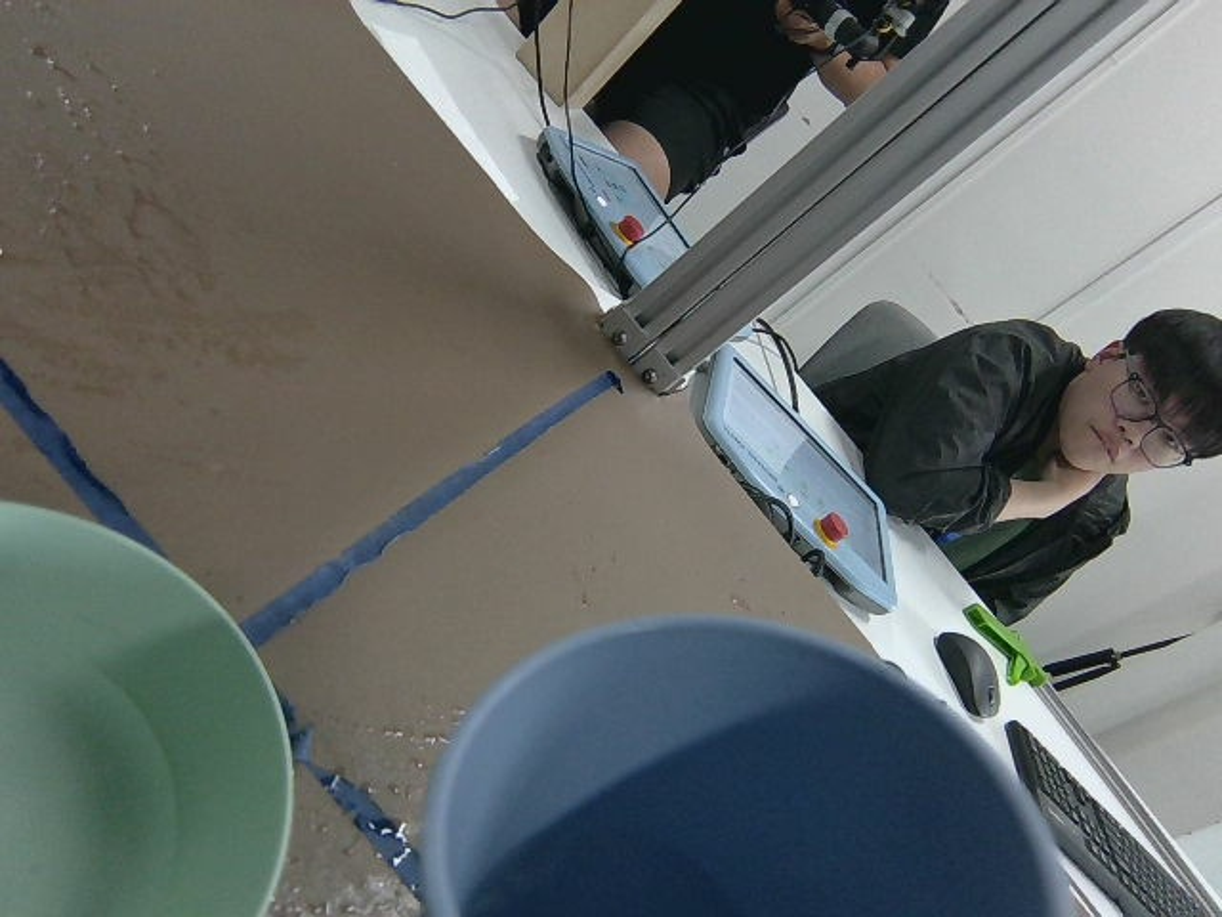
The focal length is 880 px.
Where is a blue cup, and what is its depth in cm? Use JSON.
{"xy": [663, 765], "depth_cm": 16.4}
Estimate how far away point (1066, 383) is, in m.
1.240
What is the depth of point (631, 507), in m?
0.497
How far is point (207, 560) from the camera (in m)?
0.280
